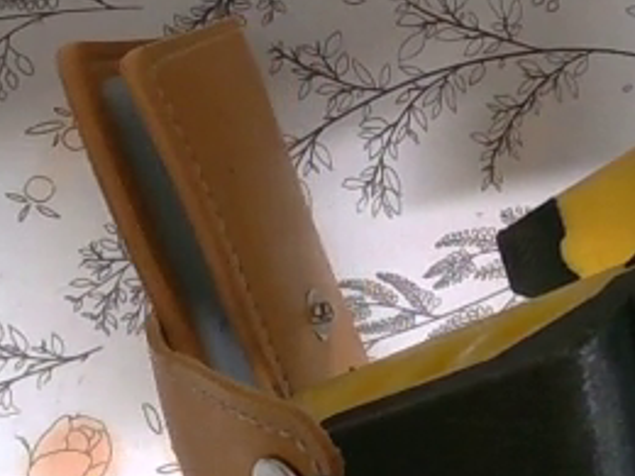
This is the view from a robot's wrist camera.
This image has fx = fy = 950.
farther object (the surface at (418, 274) | the surface at (13, 35)):
the surface at (418, 274)
estimated 3D distance, the surface at (518, 84) to the surface at (460, 206):
3 cm
farther from camera (the surface at (477, 384) vs the surface at (40, 384)):
the surface at (40, 384)
depth reading for the surface at (460, 206):
23 cm
distance from the surface at (418, 274) to the surface at (477, 384):
14 cm
range to the surface at (438, 128):
22 cm
